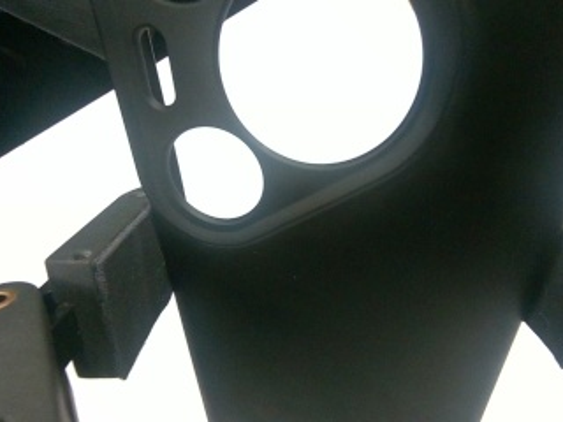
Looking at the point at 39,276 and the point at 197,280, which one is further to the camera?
the point at 39,276

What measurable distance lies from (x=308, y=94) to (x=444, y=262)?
294mm

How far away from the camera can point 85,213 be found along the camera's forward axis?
32.6 centimetres

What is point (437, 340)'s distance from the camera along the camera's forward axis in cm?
8.4

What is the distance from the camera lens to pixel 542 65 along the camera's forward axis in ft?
0.201

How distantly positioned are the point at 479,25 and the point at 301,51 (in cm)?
36.0

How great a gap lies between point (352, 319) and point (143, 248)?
0.047 meters

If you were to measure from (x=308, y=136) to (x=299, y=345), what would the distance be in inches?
9.48

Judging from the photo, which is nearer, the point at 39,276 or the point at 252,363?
the point at 252,363

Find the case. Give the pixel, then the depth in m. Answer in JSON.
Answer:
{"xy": [352, 308], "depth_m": 0.082}

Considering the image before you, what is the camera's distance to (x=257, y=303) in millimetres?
84

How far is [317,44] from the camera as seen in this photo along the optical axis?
0.395 m

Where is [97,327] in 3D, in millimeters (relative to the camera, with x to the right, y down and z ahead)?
(-34, 22, 73)

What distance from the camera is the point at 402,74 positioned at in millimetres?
330

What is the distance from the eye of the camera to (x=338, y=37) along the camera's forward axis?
0.392 meters

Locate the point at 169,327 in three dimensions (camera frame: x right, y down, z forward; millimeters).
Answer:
(-67, 70, 234)

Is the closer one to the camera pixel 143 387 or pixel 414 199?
pixel 414 199

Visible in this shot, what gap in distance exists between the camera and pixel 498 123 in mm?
65
